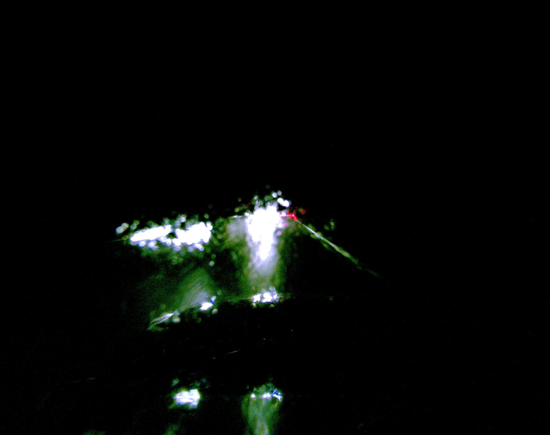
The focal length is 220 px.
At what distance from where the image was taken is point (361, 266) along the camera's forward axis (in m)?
5.98

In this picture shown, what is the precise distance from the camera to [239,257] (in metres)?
7.60

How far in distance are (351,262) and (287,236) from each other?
6.51m

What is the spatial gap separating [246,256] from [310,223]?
46.3ft

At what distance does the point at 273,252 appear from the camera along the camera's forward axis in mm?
8091

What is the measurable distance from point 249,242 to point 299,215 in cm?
1718

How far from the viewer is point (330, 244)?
992cm

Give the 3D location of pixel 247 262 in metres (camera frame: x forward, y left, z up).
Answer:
(6.84, 0.82, -1.35)

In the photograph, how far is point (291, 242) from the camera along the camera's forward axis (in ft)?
35.5

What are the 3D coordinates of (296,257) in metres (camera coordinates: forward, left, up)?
(7.28, -0.70, -1.28)

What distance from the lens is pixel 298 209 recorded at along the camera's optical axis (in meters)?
27.2

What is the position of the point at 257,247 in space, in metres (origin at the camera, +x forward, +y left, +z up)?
(9.42, 0.75, -1.25)

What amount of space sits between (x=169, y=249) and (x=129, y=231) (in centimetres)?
343

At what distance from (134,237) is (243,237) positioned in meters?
5.12

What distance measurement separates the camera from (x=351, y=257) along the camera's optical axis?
684 cm

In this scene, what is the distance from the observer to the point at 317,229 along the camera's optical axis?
1543 centimetres

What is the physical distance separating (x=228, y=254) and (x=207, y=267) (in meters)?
1.72

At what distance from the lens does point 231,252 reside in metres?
8.12
